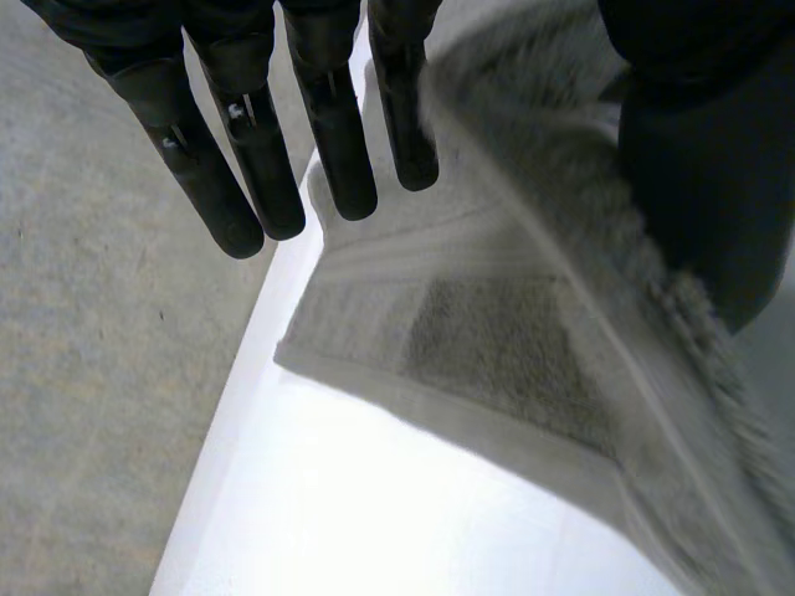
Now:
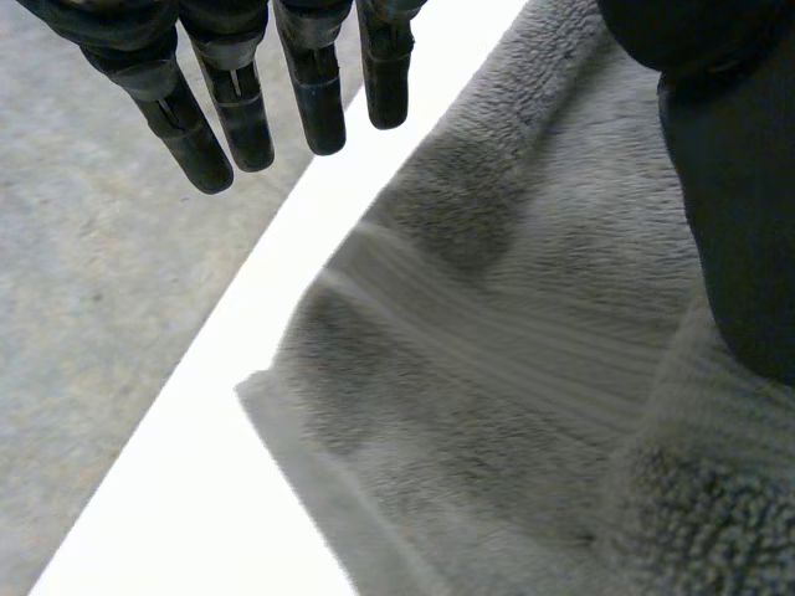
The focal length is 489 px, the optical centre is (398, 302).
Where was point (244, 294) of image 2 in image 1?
[275, 288]
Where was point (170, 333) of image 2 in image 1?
[224, 333]
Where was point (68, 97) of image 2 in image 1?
[105, 161]
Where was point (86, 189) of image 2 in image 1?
[134, 231]
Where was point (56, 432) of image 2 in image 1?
[155, 427]
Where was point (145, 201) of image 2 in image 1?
[181, 230]
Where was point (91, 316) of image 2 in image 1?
[160, 330]
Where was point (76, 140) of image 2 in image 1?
[118, 194]
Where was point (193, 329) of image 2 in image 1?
[241, 326]
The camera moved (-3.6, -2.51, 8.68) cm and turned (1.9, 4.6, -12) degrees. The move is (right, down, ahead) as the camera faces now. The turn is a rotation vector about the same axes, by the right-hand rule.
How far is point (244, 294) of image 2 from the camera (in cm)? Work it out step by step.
In image 1: (275, 288)
Lens distortion: small
Corrected for the turn = (275, 288) rotated by (-1.9, -4.6, 12) degrees = (237, 274)
Disparity in y = 274 - 294 = -20 px
Pixels from centre = 274 - 302 = -28 px
Depth = (focal length * move down - pixels from centre * move ahead) / disparity = (489 * (-2.51) - (-28) * 8.68) / (-20) = (-1227.39 - (-243.04)) / (-20) = -984.35 / (-20) = 49.2 cm
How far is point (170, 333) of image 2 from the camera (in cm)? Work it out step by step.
In image 1: (224, 333)
Lens distortion: small
Corrected for the turn = (224, 333) rotated by (-1.9, -4.6, 12) degrees = (174, 308)
Disparity in y = 308 - 333 = -25 px
Pixels from centre = 308 - 302 = 6 px
Depth = (focal length * move down - pixels from centre * move ahead) / disparity = (489 * (-2.51) - 6 * 8.68) / (-25) = (-1227.39 - 52.08) / (-25) = -1279.47 / (-25) = 51.2 cm
